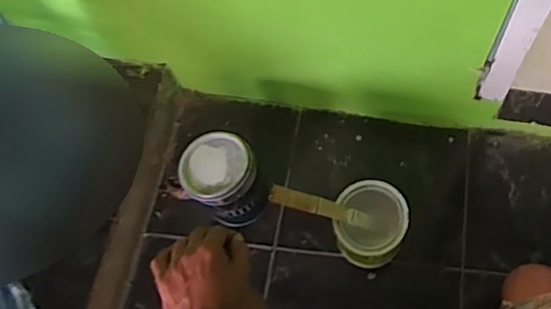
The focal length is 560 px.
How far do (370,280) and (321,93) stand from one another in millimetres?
317

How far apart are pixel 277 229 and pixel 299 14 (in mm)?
352

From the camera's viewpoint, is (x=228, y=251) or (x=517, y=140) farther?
(x=517, y=140)

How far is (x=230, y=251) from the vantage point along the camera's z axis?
682 mm

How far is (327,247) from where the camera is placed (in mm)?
949

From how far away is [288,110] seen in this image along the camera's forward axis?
1.028 meters

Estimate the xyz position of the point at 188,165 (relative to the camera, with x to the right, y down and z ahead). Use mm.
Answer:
(-118, 12, 854)

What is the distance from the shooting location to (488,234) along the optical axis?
0.893 metres

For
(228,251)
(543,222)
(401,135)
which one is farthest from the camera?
(401,135)

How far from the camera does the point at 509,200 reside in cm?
90.5

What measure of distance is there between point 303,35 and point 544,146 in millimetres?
462

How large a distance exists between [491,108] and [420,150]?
0.478 ft

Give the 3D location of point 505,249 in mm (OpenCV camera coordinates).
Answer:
(370, 155, 881)

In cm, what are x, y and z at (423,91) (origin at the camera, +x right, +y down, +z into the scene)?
(23.5, -9.9, 87.0)

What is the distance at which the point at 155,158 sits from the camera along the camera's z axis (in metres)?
0.991

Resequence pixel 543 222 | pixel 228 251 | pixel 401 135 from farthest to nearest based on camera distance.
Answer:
pixel 401 135, pixel 543 222, pixel 228 251

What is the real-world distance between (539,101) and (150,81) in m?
0.665

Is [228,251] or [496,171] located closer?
[228,251]

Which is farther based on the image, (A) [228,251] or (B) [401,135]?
(B) [401,135]

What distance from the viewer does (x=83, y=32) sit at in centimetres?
95.4

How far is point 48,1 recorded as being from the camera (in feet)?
2.928

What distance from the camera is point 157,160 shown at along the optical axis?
100.0 cm

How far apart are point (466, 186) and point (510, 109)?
0.156 m
